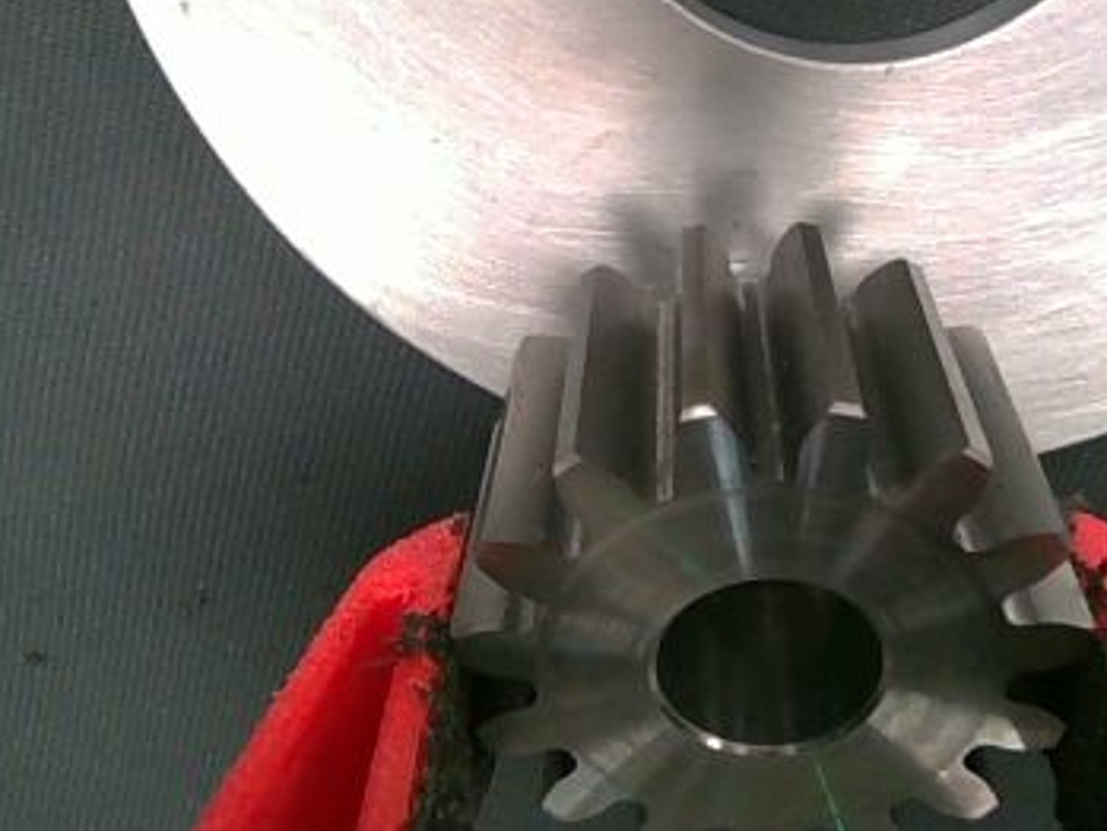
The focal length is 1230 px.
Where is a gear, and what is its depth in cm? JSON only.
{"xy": [769, 575], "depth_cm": 7.7}
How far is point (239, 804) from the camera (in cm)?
6.7
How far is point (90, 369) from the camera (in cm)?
13.5
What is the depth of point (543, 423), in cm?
8.8
